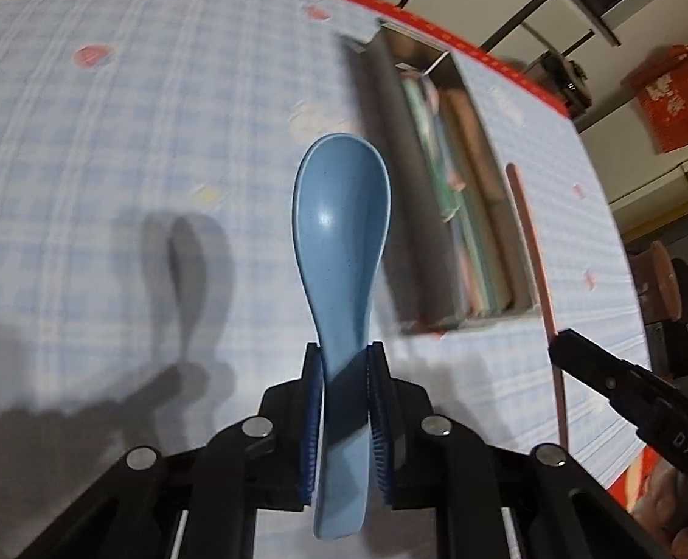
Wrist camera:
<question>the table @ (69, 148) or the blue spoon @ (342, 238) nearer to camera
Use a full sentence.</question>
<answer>Comparing the table @ (69, 148) and the blue spoon @ (342, 238), the smaller distance from the camera belongs to the blue spoon.</answer>
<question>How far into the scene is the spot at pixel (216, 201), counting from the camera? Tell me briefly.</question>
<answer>The spot at pixel (216, 201) sits 20 centimetres from the camera.</answer>
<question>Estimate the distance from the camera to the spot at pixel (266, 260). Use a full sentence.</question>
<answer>Relative to the camera, the spot at pixel (266, 260) sits at a depth of 21 centimetres.</answer>
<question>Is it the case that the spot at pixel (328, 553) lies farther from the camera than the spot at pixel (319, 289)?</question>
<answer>yes</answer>
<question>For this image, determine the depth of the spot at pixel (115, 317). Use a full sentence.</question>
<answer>Relative to the camera, the spot at pixel (115, 317) sits at a depth of 16 centimetres.</answer>
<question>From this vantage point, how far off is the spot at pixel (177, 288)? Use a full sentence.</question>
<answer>From where the picture was taken, the spot at pixel (177, 288) is about 18 centimetres away.</answer>
